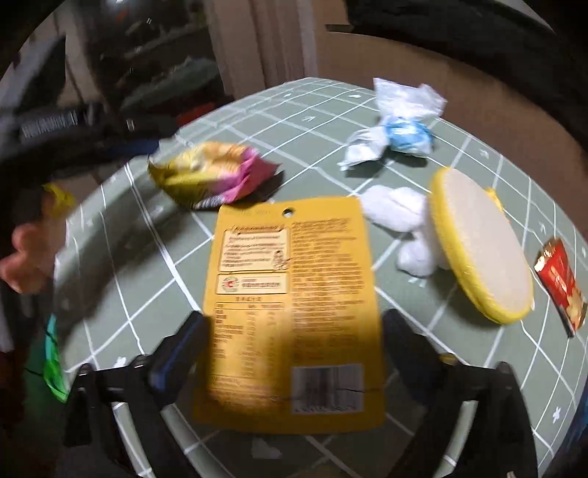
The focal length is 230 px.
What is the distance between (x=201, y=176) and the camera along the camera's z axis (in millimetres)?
144

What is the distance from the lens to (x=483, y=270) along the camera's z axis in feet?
0.25

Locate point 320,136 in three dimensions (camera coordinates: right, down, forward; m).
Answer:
(0.027, -0.109, 0.199)

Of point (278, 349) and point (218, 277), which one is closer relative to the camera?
point (278, 349)

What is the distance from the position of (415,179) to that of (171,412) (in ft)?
0.75

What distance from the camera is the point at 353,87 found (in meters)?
0.28

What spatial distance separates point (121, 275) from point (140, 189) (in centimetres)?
10.3

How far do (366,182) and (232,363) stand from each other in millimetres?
147

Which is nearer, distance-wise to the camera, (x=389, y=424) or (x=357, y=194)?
(x=389, y=424)

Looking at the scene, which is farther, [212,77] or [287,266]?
[212,77]

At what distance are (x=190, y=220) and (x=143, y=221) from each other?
0.170 ft

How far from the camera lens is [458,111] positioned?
0.33 m

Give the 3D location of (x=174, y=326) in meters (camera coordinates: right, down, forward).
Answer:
(-0.068, 0.044, 0.112)

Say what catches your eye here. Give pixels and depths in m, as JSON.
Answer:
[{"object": "orange packet", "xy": [290, 309], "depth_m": 0.111}]

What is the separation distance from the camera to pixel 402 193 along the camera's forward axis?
134mm

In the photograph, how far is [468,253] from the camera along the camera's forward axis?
79 millimetres

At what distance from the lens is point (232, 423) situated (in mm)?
83

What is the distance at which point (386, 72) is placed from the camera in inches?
16.90
